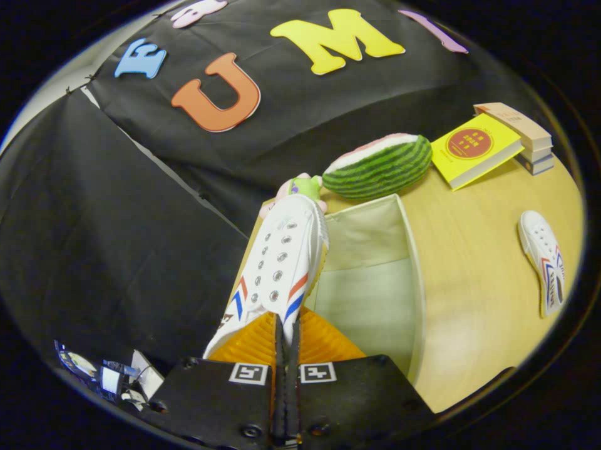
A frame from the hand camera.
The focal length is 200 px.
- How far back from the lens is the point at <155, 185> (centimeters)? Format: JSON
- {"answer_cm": 67.6}
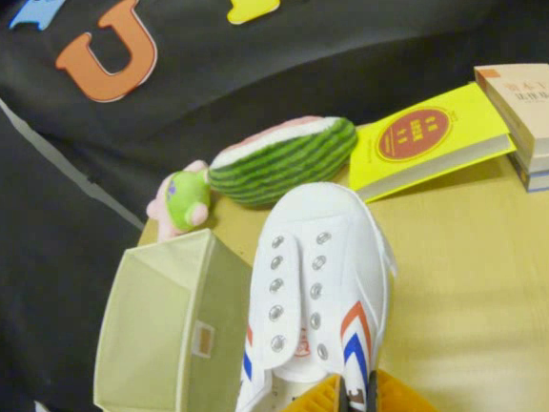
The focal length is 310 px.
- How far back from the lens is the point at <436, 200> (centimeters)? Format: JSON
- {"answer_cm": 44.8}
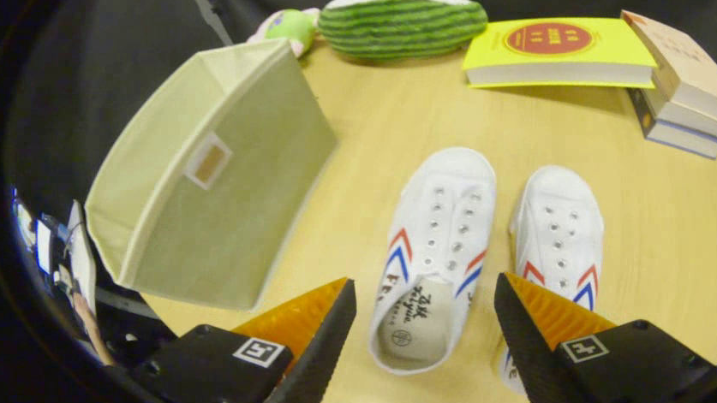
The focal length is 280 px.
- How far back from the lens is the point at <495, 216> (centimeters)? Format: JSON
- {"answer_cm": 24.8}
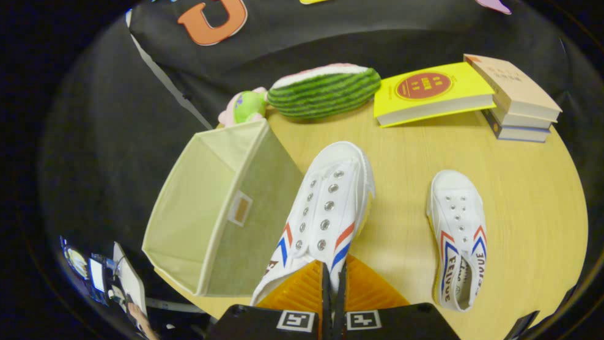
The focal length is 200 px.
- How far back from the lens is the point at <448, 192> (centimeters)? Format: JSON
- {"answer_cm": 23.2}
